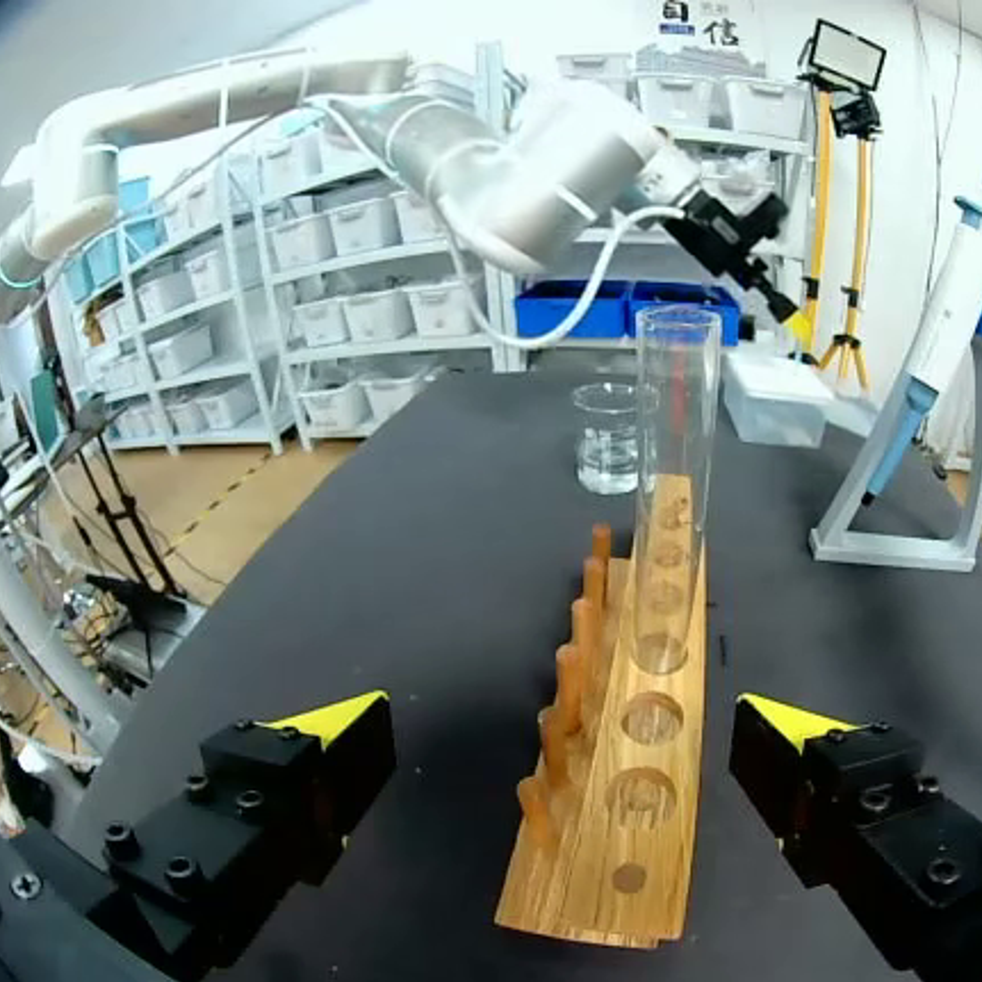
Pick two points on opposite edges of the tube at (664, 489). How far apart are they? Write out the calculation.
Physical size ≈ 1.8 cm
Endpoints: (640, 489), (706, 490)
Apparent size = √((706 - 640)² + (490 - 489)²) = 66 px
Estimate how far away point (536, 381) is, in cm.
67.9
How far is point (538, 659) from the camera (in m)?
0.283
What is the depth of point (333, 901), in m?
0.157
